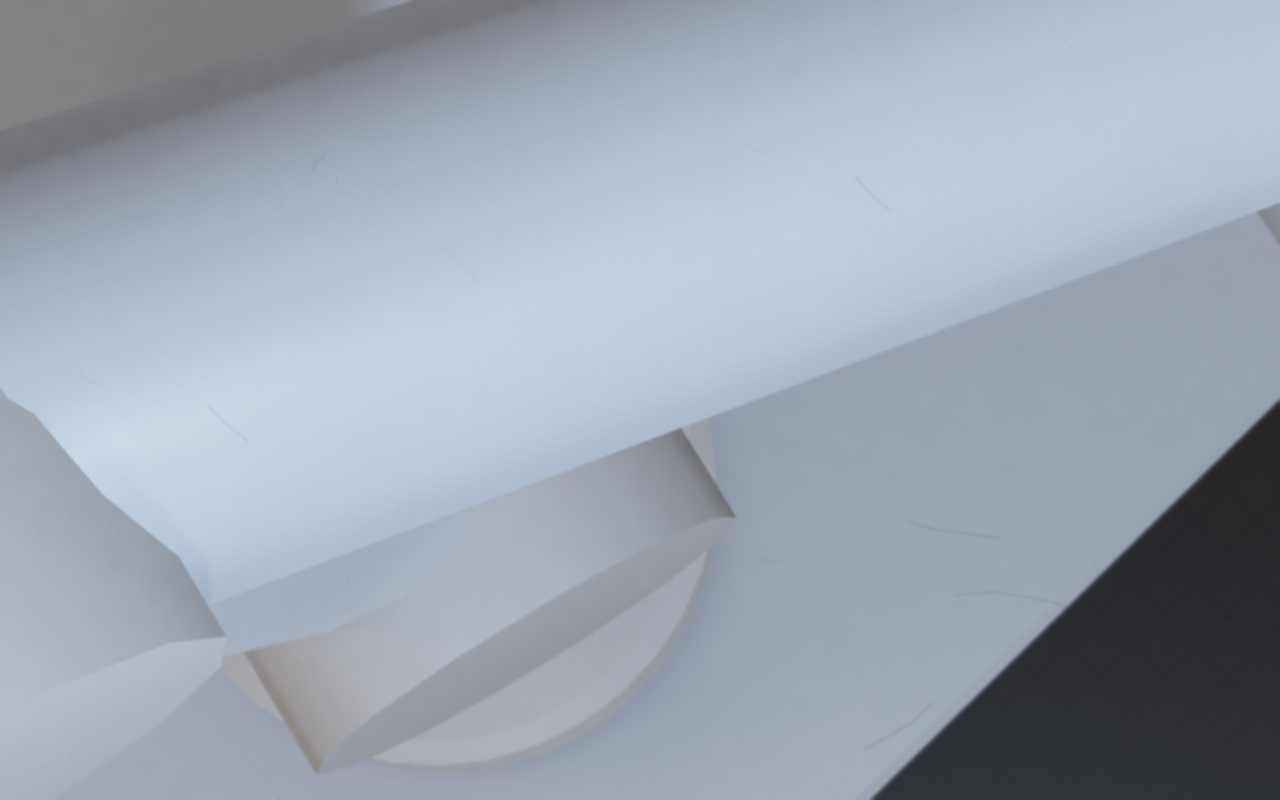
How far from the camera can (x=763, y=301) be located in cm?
42.5

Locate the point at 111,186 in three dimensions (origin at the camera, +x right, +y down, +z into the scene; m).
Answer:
(-0.060, -0.024, 0.398)

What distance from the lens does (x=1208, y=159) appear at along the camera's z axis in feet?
1.48

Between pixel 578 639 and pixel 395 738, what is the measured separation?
4.0cm

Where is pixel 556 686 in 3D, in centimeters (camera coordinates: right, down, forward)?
(-1.5, 5.3, 65.0)

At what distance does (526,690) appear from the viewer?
2.132 ft

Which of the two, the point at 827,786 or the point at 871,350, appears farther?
the point at 827,786

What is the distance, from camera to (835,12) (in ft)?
1.40

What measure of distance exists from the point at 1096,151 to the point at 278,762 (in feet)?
0.97

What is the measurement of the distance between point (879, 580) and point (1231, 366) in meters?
0.08

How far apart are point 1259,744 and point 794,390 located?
2.472 feet

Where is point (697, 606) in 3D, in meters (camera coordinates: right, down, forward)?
(0.011, 0.040, 0.686)

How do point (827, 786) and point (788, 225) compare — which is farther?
point (827, 786)

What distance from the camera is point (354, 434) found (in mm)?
404

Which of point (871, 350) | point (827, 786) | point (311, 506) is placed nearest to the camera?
point (311, 506)

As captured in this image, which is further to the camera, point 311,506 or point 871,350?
point 871,350

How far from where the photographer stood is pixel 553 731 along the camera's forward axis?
0.65 m

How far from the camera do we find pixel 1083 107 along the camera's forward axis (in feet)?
1.43

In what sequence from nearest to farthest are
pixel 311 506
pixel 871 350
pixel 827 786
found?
1. pixel 311 506
2. pixel 871 350
3. pixel 827 786

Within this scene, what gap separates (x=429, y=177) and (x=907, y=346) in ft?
0.98

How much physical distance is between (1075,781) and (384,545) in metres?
0.92

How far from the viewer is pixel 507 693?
0.65m

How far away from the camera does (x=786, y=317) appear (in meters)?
0.43
